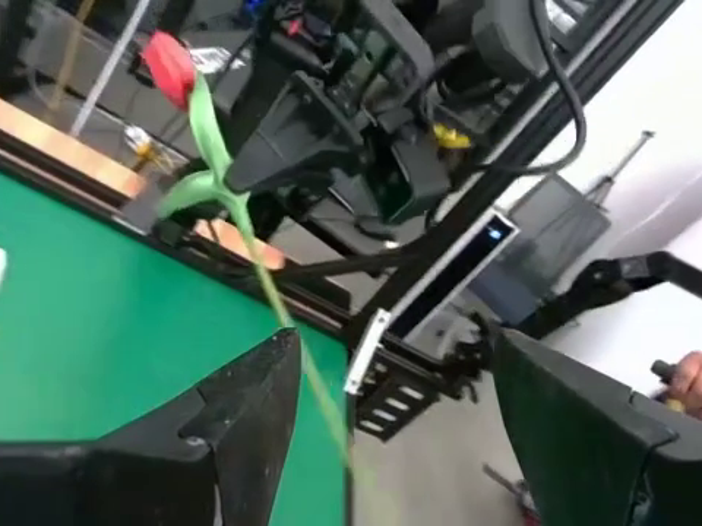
Question: So how far is point 500,164 from point 325,117? Measure in m. A rough figure will do.
Answer: 0.46 meters.

Question: I need to know if point 537,415 is closer than 0.2 meters to the camera. Return a boolean.
Answer: True

Question: What depth would a depth sensor at the camera report for point 348,373? Measure in m. A rough figure will do.
Answer: 0.80 meters.

Question: What is the true 3D distance from point 348,373 to point 537,415? Measure in m. A rough figure will do.
Answer: 0.73 meters.

Question: Point 15,78 or point 500,164, which one's closer?
Answer: Point 500,164.

Question: Point 667,195 and point 380,98: which of them is farther from the lens?
Answer: Point 667,195.

Question: Guess how far point 325,117 is from the lens. Measure in m. A rough figure will do.
Answer: 0.28 meters.

